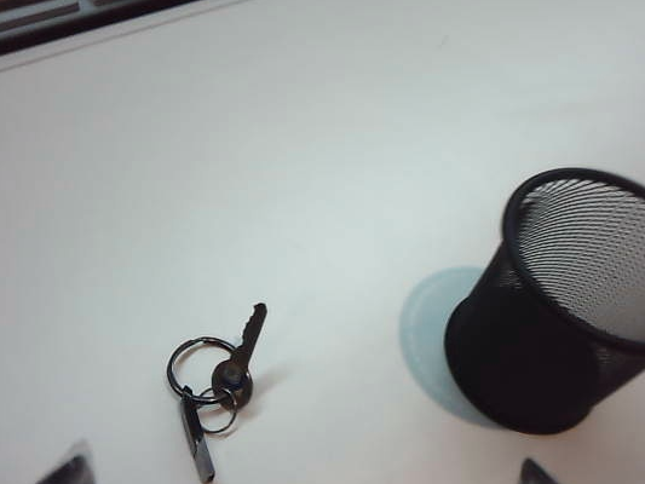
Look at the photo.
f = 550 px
Which side of the keys at (214, 389) do I nudge, left or right, so it ends up farther from the middle of the image?
right
Suppose the black basket at (587, 300) moved straight down the image without any sideways drift. Would it end up in the right half of the frame?
yes
